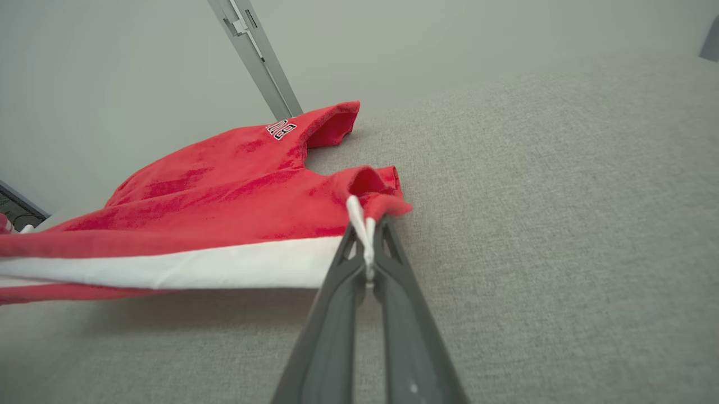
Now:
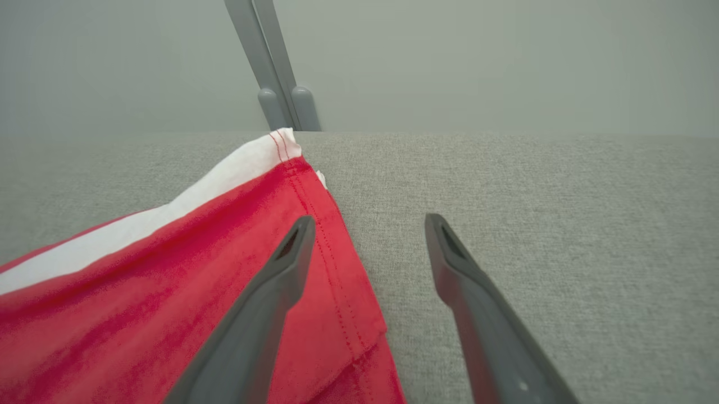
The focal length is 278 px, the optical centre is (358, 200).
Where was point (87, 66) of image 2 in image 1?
[162, 140]
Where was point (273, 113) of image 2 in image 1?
hidden
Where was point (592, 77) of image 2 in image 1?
[522, 56]
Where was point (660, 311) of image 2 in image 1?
[490, 127]
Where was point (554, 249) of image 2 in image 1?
[437, 122]
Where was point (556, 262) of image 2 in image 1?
[437, 126]
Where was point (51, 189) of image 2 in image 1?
hidden
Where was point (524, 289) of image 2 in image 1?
[418, 138]
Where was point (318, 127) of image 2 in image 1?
hidden
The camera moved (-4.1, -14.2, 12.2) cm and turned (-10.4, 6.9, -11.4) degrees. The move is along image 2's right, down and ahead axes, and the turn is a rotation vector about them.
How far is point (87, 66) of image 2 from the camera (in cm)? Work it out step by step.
In image 1: (162, 140)
Lens distortion: too large to triangulate
Estimated depth ≈ 51.3 cm
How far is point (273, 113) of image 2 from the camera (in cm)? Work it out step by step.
In image 1: hidden, so can't triangulate
Estimated depth ≈ 56.1 cm
